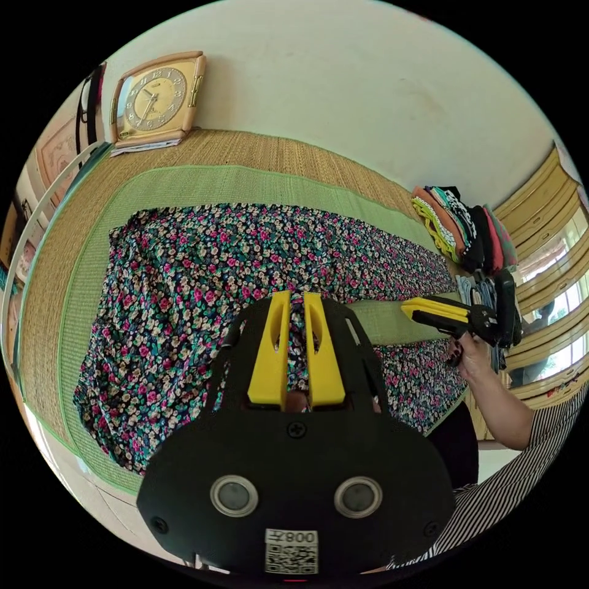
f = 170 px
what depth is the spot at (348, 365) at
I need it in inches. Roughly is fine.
3 in
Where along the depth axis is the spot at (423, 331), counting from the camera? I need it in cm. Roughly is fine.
39 cm
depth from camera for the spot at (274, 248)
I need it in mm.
334 mm
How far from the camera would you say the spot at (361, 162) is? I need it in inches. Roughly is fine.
26 in
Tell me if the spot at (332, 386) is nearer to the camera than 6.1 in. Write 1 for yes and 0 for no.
1
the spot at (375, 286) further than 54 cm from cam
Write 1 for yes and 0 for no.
0
